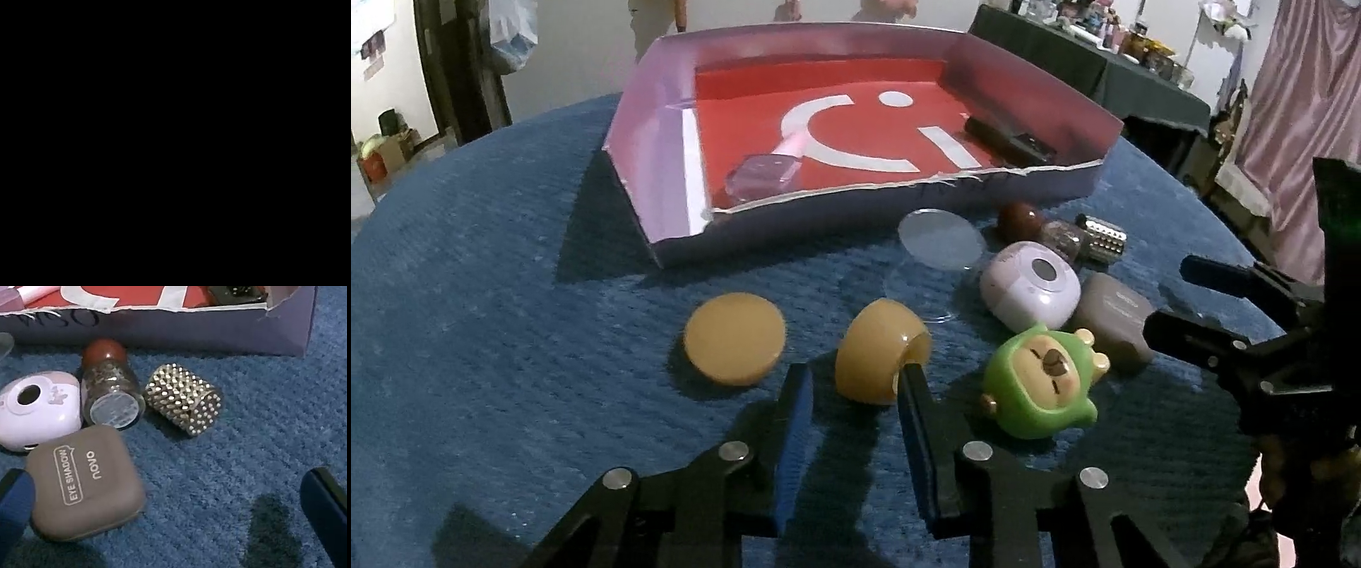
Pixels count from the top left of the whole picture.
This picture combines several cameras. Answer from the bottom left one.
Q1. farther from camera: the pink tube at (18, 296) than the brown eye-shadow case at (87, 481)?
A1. yes

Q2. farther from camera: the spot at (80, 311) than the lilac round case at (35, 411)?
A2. yes

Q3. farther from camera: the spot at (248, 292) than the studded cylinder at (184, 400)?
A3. yes

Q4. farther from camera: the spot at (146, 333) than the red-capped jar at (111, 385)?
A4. yes

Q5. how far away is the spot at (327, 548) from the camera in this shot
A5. 0.090 m

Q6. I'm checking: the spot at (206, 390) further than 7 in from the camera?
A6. no

